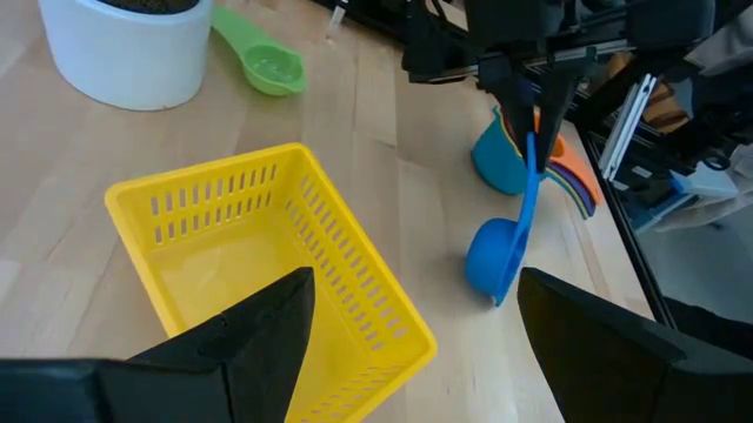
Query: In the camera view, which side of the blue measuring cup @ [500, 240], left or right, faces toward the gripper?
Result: left
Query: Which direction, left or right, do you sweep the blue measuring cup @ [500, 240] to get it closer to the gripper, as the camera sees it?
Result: left
